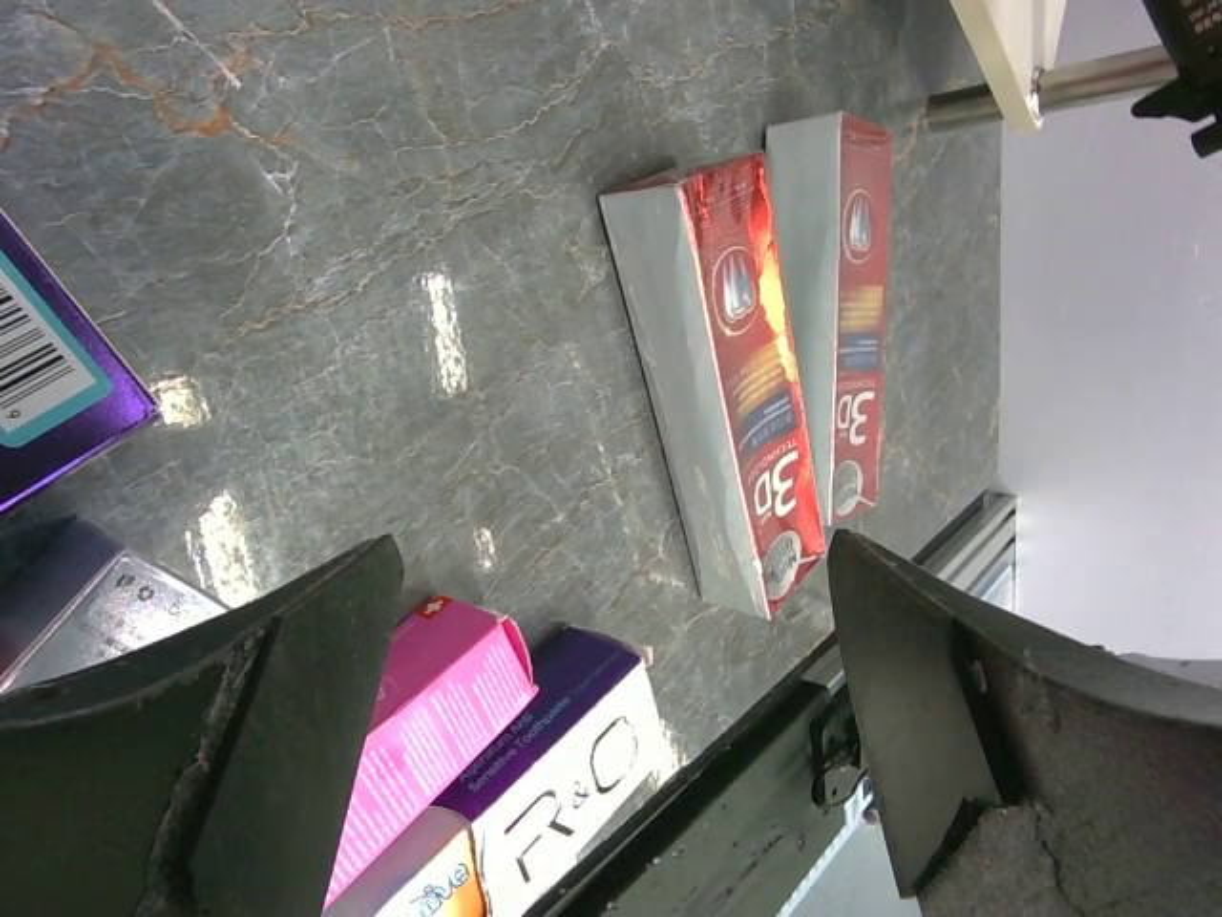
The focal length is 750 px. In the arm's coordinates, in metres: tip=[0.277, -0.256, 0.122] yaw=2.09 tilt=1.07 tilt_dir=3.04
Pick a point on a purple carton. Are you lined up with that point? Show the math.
Purple carton: pixel (48, 363)
Where the gripper would land if lowered vertically: (347, 502)
Error right in the picture ≈ -0.079 m
Error up in the picture ≈ 0.038 m
Picture right, in the arm's axes = (cos(yaw), sin(yaw)) = (cos(2.09), sin(2.09)) = (-0.496, 0.868)
Picture up, in the arm's axes = (-sin(yaw), cos(yaw)) = (-0.868, -0.496)
Move = error right × picture right + error up × picture up = -0.079 × (-0.496, 0.868) + 0.038 × (-0.868, -0.496) = (0.006, -0.087) m
Target = tip + move = (0.277, -0.256) + (0.006, -0.087) = (0.283, -0.343) m
Length of the move = √(0.006² + (-0.087)²) = 0.087 m
Lined up (within 0.02 m)? 0.087 ≥ 0.02, so no
